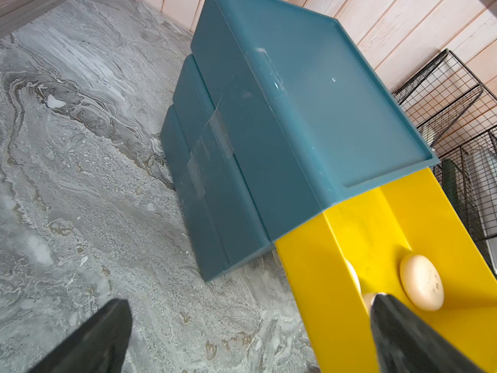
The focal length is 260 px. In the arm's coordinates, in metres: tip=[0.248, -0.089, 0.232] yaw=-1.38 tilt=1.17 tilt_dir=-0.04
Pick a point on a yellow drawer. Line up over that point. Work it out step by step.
Yellow drawer: at (406, 227)
Where the gripper would land: (144, 343)
Error right in the picture: about 0.231 m
Error up in the picture: about 0.099 m
Picture right, in the arm's axes = (cos(yaw), sin(yaw)) = (cos(-1.38), sin(-1.38)) = (0.190, -0.982)
Picture up, in the arm's axes = (-sin(yaw), cos(yaw)) = (0.982, 0.190)
Move = error right * picture right + error up * picture up = 0.231 * (0.190, -0.982) + 0.099 * (0.982, 0.190) = (0.141, -0.208) m
Target = tip + move = (0.248, -0.089) + (0.141, -0.208) = (0.389, -0.297) m
Distance to move = sqrt(0.141^2 + (-0.208)^2) = 0.251 m
Lined up to begin with (within 0.02 m)? 0.251 >= 0.02, so no
